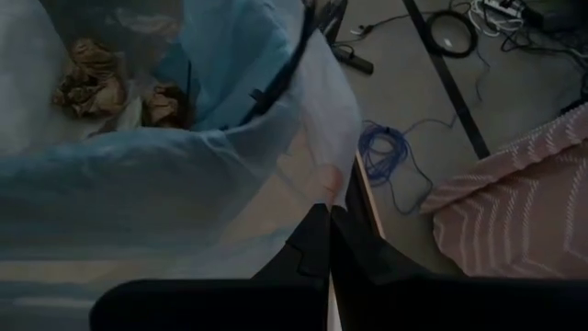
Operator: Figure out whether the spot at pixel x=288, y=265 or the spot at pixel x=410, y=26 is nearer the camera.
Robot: spot at pixel x=288, y=265
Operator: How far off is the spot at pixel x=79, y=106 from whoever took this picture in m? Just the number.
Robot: 0.21
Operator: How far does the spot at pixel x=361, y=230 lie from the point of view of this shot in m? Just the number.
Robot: 0.08
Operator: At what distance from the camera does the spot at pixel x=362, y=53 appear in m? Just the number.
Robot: 1.42
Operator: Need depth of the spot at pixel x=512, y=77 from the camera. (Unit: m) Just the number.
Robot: 1.51
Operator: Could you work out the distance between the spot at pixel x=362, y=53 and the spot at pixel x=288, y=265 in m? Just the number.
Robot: 1.50
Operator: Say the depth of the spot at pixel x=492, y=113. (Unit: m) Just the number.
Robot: 1.40
